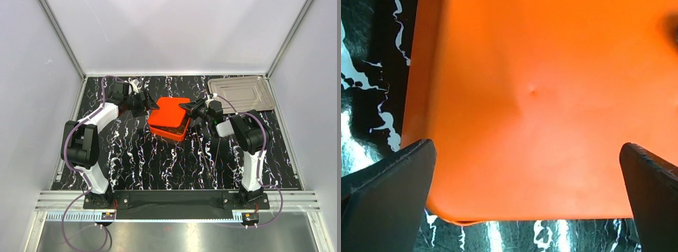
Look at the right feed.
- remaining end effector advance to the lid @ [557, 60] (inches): 2.4
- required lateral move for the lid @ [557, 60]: right
